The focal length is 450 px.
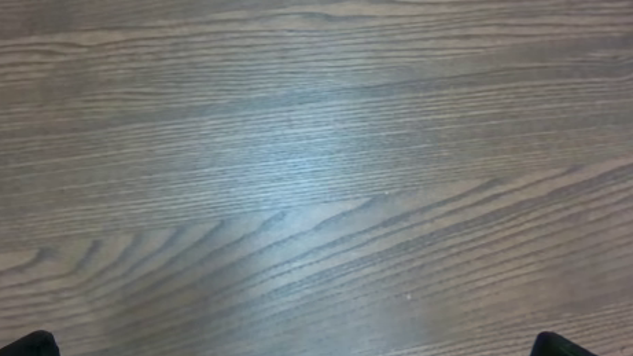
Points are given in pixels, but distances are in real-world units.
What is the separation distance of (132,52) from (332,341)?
273 mm

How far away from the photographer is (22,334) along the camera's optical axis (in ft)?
0.99

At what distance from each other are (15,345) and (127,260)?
25.6 centimetres

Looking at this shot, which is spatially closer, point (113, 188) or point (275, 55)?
point (113, 188)

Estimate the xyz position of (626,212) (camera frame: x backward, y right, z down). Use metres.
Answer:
(-0.397, 0.266, 0.030)

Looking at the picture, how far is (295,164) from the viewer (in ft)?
1.16

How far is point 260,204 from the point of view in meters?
0.34

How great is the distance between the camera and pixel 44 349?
0.279ft

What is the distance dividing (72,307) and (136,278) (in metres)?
0.05

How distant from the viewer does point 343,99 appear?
1.205 feet

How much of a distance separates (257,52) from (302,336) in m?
0.23

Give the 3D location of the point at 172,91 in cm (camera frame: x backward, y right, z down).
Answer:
(-34.4, -11.3, -6.7)

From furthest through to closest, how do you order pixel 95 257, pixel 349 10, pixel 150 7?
pixel 349 10, pixel 150 7, pixel 95 257

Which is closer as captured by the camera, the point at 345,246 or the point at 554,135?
the point at 345,246

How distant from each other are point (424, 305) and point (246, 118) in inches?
8.05

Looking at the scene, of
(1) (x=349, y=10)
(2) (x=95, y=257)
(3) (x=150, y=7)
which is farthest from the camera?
(1) (x=349, y=10)

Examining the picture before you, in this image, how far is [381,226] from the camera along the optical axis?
359 millimetres

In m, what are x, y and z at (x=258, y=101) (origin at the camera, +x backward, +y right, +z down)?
(-0.355, -0.046, -0.061)

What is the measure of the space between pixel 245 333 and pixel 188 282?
0.06 meters

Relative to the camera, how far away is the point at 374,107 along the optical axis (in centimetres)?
37.1

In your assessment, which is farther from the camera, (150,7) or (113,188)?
(150,7)

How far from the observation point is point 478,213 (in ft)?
1.23

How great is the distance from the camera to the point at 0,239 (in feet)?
1.01
